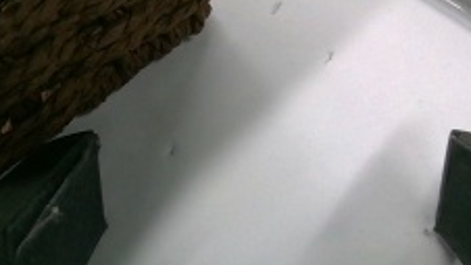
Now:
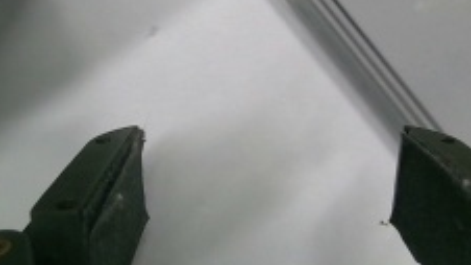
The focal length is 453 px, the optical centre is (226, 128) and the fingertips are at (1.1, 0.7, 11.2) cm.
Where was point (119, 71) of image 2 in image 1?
[307, 96]
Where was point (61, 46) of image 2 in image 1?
[247, 82]
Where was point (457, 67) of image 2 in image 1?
out of view
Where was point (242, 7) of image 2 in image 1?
[412, 19]
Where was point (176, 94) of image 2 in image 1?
[369, 110]
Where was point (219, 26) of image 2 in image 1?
[395, 39]
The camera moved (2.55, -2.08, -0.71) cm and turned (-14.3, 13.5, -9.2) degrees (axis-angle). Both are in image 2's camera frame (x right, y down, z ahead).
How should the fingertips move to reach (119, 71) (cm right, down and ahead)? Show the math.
In image 1: (307, 96)
Lens distortion: small
With the camera's turn undone = (307, 96) rotated by (14.3, -13.5, 9.2) degrees = (214, -15)
Shift in x = 214 − 119 = 95 px
Pixels from centre = 214 − 226 = -12 px
Depth = (focal length × move right − pixels from centre × move ahead) / shift = (453 × 2.55 − (-12) × (-0.71)) / 95 = (1155.15 − 8.52) / 95 = 1146.63 / 95 = 12.1 cm
Right of the camera = (x − centre x) × depth / focal length = (119 − 226) × 12.1 / 453 = -2.9 cm
Down from the camera = (y − centre y) × depth / focal length = (71 − 128) × 12.1 / 453 = -1.5 cm
From the fingertips = (right, down, depth) − fingertips = (-2.9, -1.5, 12.1) − (1.1, 0.7, 11.2) = (-4.0, -2.2, 0.9) cm
Between the fingers? maybe
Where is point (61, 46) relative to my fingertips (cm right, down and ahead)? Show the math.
In image 1: (247, 82)
Lens distortion: small
With the camera's turn undone = (247, 82) rotated by (14.3, -13.5, 9.2) degrees = (155, -44)
Shift in x = 155 − 61 = 94 px
Pixels from centre = 155 − 226 = -71 px
Depth = (focal length × move right − pixels from centre × move ahead) / shift = (453 × 2.55 − (-71) × (-0.71)) / 94 = (1155.15 − 50.41) / 94 = 1104.74 / 94 = 11.8 cm
Right of the camera = (x − centre x) × depth / focal length = (61 − 226) × 11.8 / 453 = -4.3 cm
Down from the camera = (y − centre y) × depth / focal length = (46 − 128) × 11.8 / 453 = -2.1 cm
From the fingertips = (right, down, depth) − fingertips = (-4.3, -2.1, 11.8) − (1.1, 0.7, 11.2) = (-5.4, -2.8, 0.6) cm
Between the fingers? no
